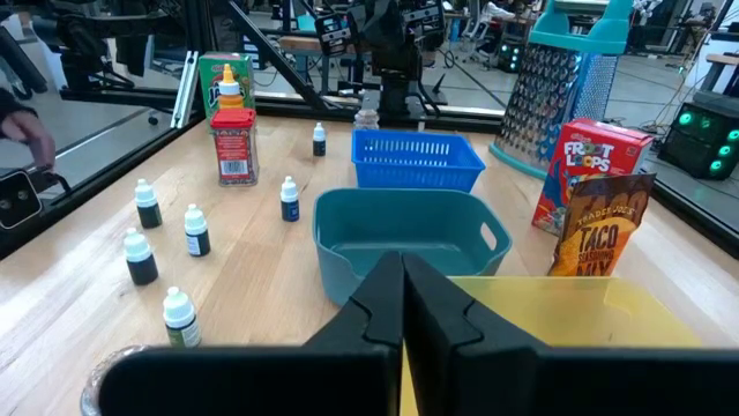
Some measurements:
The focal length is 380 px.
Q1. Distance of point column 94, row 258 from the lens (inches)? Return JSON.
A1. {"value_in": 13}

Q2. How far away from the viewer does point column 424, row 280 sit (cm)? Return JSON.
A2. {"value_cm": 9}

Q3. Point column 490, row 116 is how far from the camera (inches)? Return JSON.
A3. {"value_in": 30}

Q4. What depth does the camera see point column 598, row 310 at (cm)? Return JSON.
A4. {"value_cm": 25}

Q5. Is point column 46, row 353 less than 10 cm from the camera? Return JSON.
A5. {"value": false}

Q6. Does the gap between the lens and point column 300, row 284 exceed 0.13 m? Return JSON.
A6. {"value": true}

